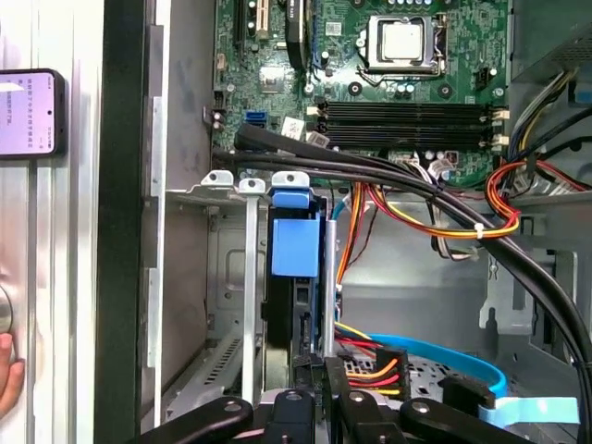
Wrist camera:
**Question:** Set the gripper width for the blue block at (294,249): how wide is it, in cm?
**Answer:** 2.1 cm

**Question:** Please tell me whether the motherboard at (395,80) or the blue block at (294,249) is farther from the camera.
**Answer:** The motherboard

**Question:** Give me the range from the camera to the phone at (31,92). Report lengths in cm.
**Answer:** 32.2 cm

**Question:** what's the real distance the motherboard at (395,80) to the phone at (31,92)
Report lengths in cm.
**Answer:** 31.9 cm

